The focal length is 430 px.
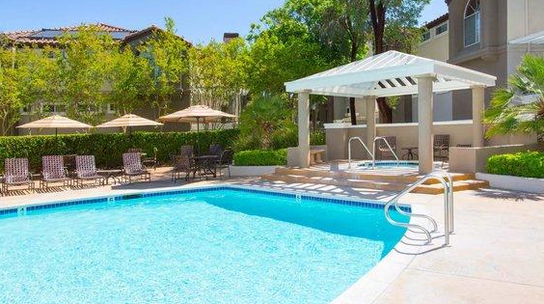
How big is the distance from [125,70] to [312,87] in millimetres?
14221

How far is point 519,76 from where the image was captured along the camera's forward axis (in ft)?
44.7

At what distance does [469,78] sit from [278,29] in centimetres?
1629

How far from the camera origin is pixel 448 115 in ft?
87.7

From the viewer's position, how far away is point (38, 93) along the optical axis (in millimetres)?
24459

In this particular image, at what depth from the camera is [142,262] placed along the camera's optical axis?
794cm

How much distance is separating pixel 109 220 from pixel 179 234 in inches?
112

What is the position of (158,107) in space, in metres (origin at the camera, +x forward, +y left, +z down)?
(28.53, 7.57, -2.96)

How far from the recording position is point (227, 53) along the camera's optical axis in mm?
27425

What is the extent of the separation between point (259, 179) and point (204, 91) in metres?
12.5

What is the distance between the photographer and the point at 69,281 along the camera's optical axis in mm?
7058

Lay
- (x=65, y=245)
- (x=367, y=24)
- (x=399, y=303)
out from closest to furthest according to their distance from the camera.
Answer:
(x=399, y=303) < (x=65, y=245) < (x=367, y=24)

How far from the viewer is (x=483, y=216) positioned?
29.4ft

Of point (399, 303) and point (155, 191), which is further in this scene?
point (155, 191)

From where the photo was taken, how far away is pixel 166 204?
45.6 feet

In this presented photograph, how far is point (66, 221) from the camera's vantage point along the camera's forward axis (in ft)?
38.1

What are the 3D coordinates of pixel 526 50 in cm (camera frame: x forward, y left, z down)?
(2029, -1195, -476)

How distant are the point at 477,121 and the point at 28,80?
23286mm

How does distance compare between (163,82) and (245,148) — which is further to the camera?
(163,82)

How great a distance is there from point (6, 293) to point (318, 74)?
1225cm

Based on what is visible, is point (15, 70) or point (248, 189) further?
point (15, 70)

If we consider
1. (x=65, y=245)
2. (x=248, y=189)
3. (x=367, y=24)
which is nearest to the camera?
(x=65, y=245)

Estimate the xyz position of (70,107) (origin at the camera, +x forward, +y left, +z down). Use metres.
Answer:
(24.24, 11.43, -2.52)
